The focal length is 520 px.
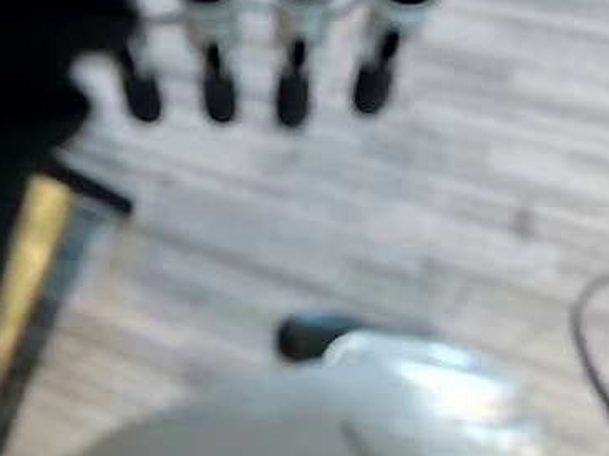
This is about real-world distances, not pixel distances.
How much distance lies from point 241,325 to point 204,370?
0.208 feet

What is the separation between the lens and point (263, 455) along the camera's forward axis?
0.465 ft

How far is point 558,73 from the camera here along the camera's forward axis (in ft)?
2.011

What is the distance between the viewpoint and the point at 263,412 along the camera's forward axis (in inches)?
6.25

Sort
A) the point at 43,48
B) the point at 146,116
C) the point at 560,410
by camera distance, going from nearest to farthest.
the point at 43,48 → the point at 146,116 → the point at 560,410

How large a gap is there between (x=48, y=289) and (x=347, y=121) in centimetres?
40.5

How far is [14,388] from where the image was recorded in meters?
0.594

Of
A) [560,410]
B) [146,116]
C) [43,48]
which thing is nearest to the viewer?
[43,48]

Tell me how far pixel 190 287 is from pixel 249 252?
0.079 meters

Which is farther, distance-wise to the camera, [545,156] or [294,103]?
[545,156]

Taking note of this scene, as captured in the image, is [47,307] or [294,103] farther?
[47,307]

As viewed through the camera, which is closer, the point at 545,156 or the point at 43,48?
the point at 43,48

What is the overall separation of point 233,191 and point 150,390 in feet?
0.797

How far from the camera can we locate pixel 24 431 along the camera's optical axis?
587 mm

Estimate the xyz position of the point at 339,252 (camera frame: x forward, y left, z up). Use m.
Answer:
(0.593, -0.038, -0.027)

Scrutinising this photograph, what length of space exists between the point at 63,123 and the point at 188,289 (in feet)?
1.787

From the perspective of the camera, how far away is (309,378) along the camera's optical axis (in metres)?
0.201

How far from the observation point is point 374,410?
0.662ft

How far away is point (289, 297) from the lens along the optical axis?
1.932ft

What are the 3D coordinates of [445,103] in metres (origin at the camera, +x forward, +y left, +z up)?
(0.614, -0.162, 0.145)

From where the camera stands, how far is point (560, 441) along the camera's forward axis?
1.811 ft

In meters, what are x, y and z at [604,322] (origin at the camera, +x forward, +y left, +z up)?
(0.567, -0.307, -0.096)

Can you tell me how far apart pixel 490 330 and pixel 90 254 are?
0.456 meters
